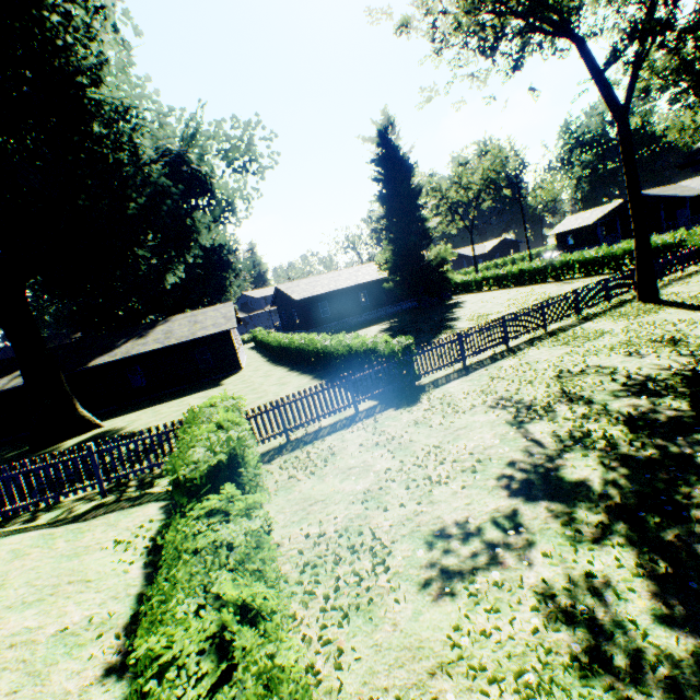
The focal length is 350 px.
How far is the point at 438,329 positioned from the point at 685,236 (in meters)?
18.2

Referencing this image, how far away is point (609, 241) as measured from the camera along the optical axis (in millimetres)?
52281

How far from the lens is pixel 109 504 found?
8.85 metres

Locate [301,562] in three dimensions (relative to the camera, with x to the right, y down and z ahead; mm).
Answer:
(-801, 3500, 5758)

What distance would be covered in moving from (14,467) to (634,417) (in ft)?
46.2

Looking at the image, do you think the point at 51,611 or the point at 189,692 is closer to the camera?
the point at 189,692

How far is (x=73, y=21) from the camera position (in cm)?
1277

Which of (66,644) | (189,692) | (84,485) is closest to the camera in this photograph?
(189,692)

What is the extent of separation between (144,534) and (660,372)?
1268 cm

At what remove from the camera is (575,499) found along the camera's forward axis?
555 cm

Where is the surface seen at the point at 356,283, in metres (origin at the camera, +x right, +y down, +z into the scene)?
(0.66, -7.26, 38.38)

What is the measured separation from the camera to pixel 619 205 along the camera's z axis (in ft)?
156

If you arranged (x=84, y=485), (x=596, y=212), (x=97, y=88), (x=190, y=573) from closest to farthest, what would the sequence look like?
(x=190, y=573) → (x=84, y=485) → (x=97, y=88) → (x=596, y=212)

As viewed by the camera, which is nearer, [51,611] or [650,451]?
[51,611]

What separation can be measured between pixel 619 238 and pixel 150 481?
61.5 metres

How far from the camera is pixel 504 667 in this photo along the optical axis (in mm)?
3572

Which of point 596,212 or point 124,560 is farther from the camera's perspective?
point 596,212

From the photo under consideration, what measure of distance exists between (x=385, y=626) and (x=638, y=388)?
819cm

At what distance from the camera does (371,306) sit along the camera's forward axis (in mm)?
40625

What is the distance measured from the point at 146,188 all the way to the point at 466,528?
18835 mm

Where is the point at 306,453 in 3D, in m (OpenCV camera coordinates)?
(-1.20, 2.87, 9.72)

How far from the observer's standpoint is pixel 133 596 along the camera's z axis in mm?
5414

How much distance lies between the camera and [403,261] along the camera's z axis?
37969mm
